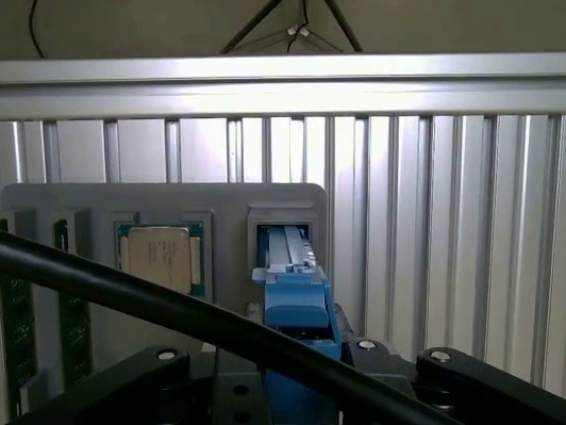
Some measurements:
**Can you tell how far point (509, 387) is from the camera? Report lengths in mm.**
92 millimeters.

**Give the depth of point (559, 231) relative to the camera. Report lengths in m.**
0.277 meters.

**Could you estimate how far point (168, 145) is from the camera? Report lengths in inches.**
10.4 inches.

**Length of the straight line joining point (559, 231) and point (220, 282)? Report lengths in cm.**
22.0 centimeters.

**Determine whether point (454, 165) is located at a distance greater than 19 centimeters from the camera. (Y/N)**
Y.

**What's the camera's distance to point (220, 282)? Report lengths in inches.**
10.4 inches.

